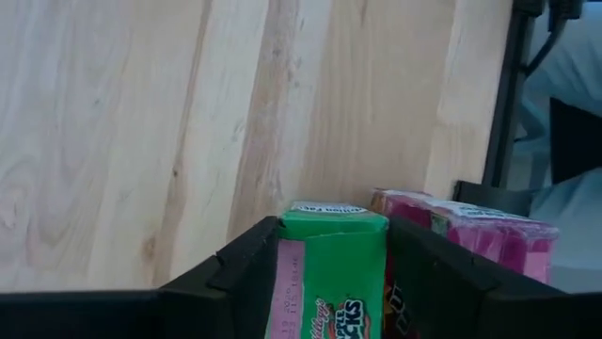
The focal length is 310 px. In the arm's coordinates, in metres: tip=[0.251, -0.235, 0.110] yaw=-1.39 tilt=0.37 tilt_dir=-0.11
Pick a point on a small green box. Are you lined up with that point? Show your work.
Small green box: at (331, 264)
Spot straight below the gripper: (331, 225)
Offset right in the picture ≈ -0.001 m
Offset up in the picture ≈ -0.012 m
Picture right, in the arm's axes = (cos(yaw), sin(yaw)) = (cos(-1.39), sin(-1.39)) = (0.180, -0.984)
Picture up, in the arm's axes = (-sin(yaw), cos(yaw)) = (0.984, 0.180)
Move = offset right × picture right + offset up × picture up = -0.001 × (0.180, -0.984) + (-0.012) × (0.984, 0.180) = (-0.012, -0.001) m
Goal = tip + move = (0.251, -0.235) + (-0.012, -0.001) = (0.239, -0.236) m
Length of the move = √((-0.012)² + (-0.001)²) = 0.012 m
Lined up (within 0.02 m)? 0.012 < 0.02, so yes
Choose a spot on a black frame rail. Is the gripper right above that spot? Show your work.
Black frame rail: at (503, 89)
Spot straight below the gripper: (331, 225)
Offset right in the picture ≈ 0.159 m
Offset up in the picture ≈ 0.084 m
Picture right, in the arm's axes = (cos(yaw), sin(yaw)) = (cos(-1.39), sin(-1.39)) = (0.180, -0.984)
Picture up, in the arm's axes = (-sin(yaw), cos(yaw)) = (0.984, 0.180)
Move = offset right × picture right + offset up × picture up = 0.159 × (0.180, -0.984) + 0.084 × (0.984, 0.180) = (0.111, -0.141) m
Goal = tip + move = (0.251, -0.235) + (0.111, -0.141) = (0.362, -0.376) m
Length of the move = √(0.111² + (-0.141)²) = 0.179 m
Lined up (within 0.02 m)? 0.179 ≥ 0.02, so no
